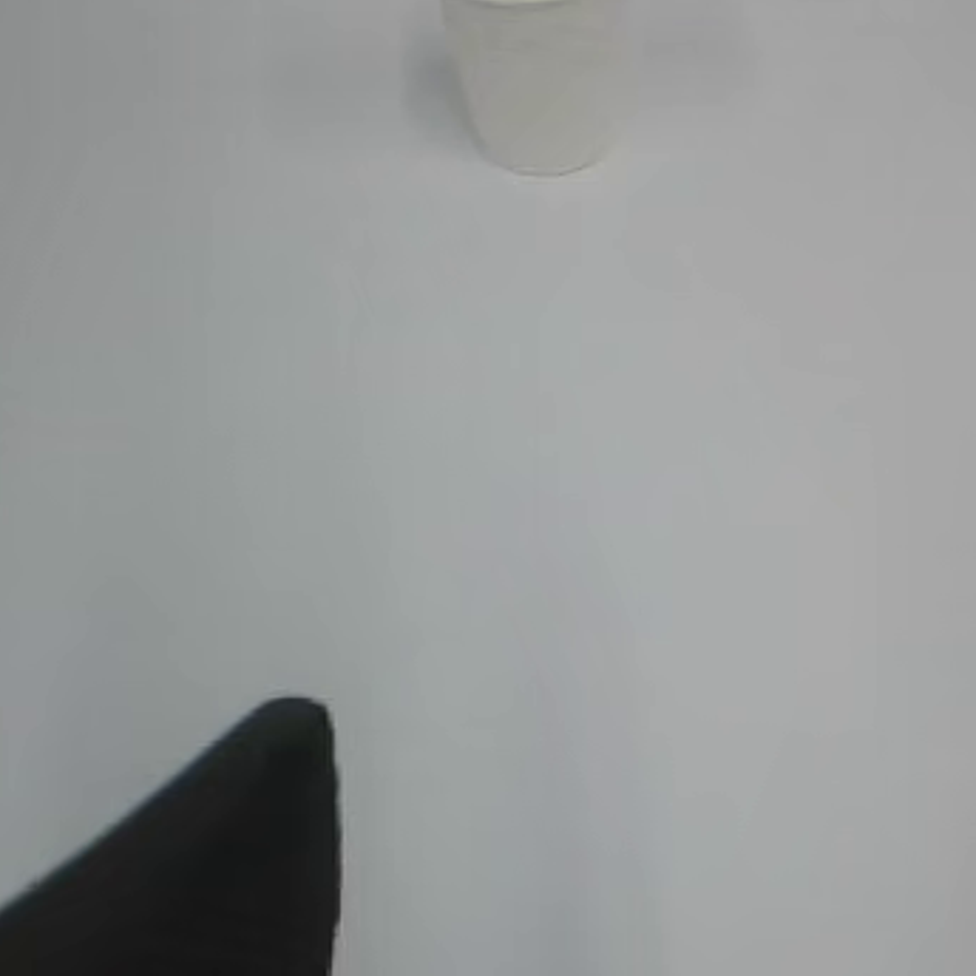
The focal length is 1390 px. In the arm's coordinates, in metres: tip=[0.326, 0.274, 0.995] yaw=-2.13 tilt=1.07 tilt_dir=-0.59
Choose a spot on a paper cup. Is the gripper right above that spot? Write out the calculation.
Paper cup: pixel (534, 24)
Where the gripper would land: below the picture
Offset right in the picture ≈ -0.044 m
Offset up in the picture ≈ 0.353 m
Picture right, in the arm's axes = (cos(yaw), sin(yaw)) = (cos(-2.13), sin(-2.13)) = (-0.531, -0.848)
Picture up, in the arm's axes = (-sin(yaw), cos(yaw)) = (0.848, -0.531)
Move = offset right * picture right + offset up * picture up = -0.044 * (-0.531, -0.848) + 0.353 * (0.848, -0.531) = (0.323, -0.150) m
Target = tip + move = (0.326, 0.274) + (0.323, -0.150) = (0.649, 0.124) m
Distance to move = sqrt(0.323^2 + (-0.150)^2) = 0.356 m
Lined up (within 0.02 m)? 0.356 >= 0.02, so no
